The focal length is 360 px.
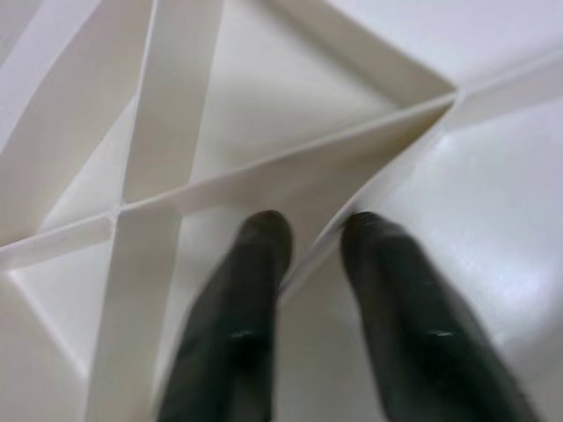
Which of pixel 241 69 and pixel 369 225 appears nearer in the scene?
pixel 369 225

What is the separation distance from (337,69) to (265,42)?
0.030m

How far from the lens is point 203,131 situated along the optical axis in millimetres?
133

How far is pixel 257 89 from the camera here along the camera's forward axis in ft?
0.419

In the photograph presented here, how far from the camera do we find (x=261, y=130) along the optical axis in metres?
0.123

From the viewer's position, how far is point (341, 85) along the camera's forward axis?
12.0 cm

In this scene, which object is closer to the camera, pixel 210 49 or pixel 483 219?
pixel 483 219

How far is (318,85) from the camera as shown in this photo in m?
0.121

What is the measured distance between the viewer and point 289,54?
0.128 m

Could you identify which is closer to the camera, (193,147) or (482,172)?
(482,172)

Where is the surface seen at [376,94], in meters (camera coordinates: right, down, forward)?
(0.030, -0.038, 0.117)

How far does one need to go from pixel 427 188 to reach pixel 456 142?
0.049 feet

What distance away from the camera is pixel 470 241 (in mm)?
98

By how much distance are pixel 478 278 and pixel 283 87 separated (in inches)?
3.36

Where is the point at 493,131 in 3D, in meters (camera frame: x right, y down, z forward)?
(0.058, -0.022, 0.098)

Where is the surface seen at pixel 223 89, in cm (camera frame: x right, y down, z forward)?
(-2.3, -4.5, 13.2)

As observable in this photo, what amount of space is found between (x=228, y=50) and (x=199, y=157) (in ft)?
0.141

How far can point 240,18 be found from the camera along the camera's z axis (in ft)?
0.466

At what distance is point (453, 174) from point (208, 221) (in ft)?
0.264

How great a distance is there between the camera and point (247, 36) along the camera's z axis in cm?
13.6

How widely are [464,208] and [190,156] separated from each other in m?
0.093
